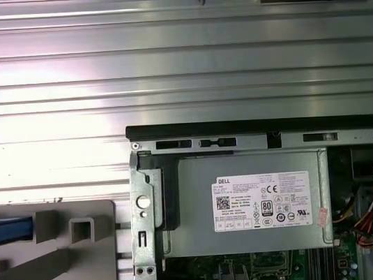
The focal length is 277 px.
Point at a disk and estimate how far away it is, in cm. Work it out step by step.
Position in the image: (8, 230)
Edge pixels: (11, 218), (12, 241)
Apparent span = sqrt((12 - 11)**2 + (241 - 218)**2) = 23 px
Actual span ~ 2.5 cm
Distance from the camera = focal length * actual span / apparent span = 277 * 2.5 / 23 = 30.1 cm
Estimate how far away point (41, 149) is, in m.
0.37
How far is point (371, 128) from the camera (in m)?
0.21
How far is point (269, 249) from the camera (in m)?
0.21
